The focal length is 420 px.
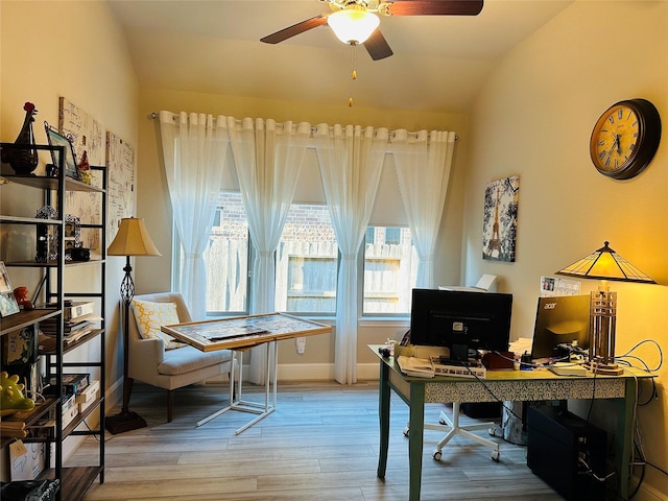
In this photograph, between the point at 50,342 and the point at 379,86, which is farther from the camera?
the point at 379,86

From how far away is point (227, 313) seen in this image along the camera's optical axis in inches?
174

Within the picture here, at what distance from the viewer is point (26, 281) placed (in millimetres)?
2215

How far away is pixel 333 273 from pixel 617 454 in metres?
2.89

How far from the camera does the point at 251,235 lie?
4.29m

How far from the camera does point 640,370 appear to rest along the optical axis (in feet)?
8.04

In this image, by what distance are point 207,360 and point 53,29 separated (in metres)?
2.56

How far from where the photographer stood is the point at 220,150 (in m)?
4.21

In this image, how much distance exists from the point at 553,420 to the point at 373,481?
46.3 inches

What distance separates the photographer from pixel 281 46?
12.8 ft

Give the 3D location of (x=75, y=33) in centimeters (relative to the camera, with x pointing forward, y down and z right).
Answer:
(276, -141, -168)

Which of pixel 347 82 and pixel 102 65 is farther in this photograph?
pixel 347 82

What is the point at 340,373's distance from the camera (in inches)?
174

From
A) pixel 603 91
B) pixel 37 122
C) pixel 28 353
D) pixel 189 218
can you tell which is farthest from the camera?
pixel 189 218

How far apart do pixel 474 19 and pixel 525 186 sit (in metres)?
1.44

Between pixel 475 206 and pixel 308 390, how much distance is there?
2551 millimetres

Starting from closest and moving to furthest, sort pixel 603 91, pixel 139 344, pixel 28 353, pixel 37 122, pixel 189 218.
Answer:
pixel 28 353, pixel 37 122, pixel 603 91, pixel 139 344, pixel 189 218

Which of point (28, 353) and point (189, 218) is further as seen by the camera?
point (189, 218)

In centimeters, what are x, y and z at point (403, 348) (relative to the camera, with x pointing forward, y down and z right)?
(243, 56, 40)

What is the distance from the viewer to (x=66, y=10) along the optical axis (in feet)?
8.58

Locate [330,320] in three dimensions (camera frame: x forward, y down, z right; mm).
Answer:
(4586, 763, -40)

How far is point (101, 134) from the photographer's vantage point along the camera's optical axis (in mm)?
3229

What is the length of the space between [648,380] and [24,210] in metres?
3.56
